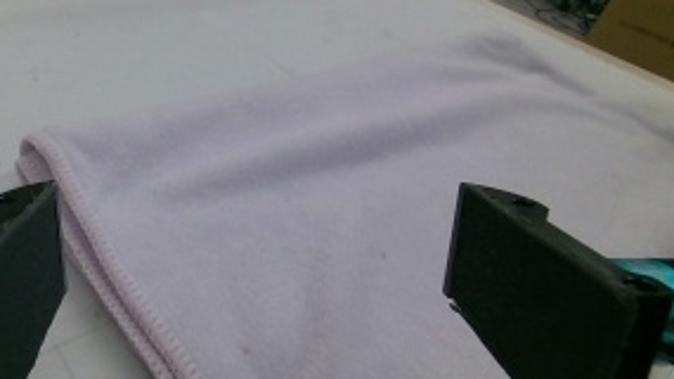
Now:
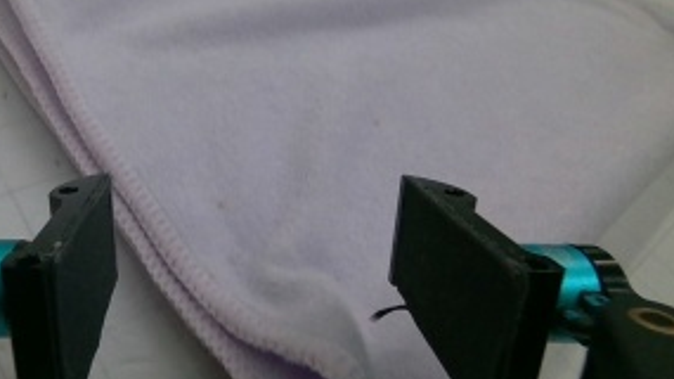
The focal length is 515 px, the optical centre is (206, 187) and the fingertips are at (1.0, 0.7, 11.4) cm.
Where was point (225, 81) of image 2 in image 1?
[243, 228]
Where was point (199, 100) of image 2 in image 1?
[221, 249]
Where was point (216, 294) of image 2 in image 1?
out of view
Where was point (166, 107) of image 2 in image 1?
[193, 258]
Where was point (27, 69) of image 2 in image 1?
[69, 233]
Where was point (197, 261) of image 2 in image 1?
out of view
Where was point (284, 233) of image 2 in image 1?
[306, 375]
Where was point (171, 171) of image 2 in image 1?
[200, 321]
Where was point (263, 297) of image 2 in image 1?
out of view
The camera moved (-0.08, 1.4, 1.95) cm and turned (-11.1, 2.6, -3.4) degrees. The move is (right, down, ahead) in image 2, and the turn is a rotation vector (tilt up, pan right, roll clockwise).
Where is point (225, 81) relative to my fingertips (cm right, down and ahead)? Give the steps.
Same point in image 1: (243, 228)
Lens distortion: small
Without the rotation = (243, 228) rotated by (11.1, -2.6, 3.4) degrees = (220, 129)
Disparity in y = 129 - 81 = 48 px
Pixels from centre = 129 - 187 = -58 px
Depth = (focal length * move down - pixels from centre * move ahead) / disparity = (515 * 1.4 - (-58) * 1.95) / 48 = (721 - (-113.1)) / 48 = 834.1 / 48 = 17.4 cm
Right of the camera = (x - centre x) * depth / focal length = (225 - 206) * 17.4 / 515 = 0.6 cm
Down from the camera = (y - centre y) * depth / focal length = (81 - 187) * 17.4 / 515 = -3.6 cm
From the fingertips = (right, down, depth) - fingertips = (0.6, -3.6, 17.4) - (1.0, 0.7, 11.4) = (-0.4, -4.3, 6.0) cm
Would closing now pinch that exact spot? no
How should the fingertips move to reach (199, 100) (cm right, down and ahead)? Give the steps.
Same point in image 1: (221, 249)
Lens distortion: small
Without the rotation = (221, 249) rotated by (11.1, -2.6, 3.4) degrees = (197, 149)
Disparity in y = 149 - 100 = 49 px
Pixels from centre = 149 - 187 = -38 px
Depth = (focal length * move down - pixels from centre * move ahead) / disparity = (515 * 1.4 - (-38) * 1.95) / 49 = (721 - (-74.1)) / 49 = 795.1 / 49 = 16.2 cm
Right of the camera = (x - centre x) * depth / focal length = (199 - 206) * 16.2 / 515 = -0.2 cm
Down from the camera = (y - centre y) * depth / focal length = (100 - 187) * 16.2 / 515 = -2.7 cm
From the fingertips = (right, down, depth) - fingertips = (-0.2, -2.7, 16.2) - (1.0, 0.7, 11.4) = (-1.2, -3.4, 4.8) cm
Would closing now pinch that exact spot? no
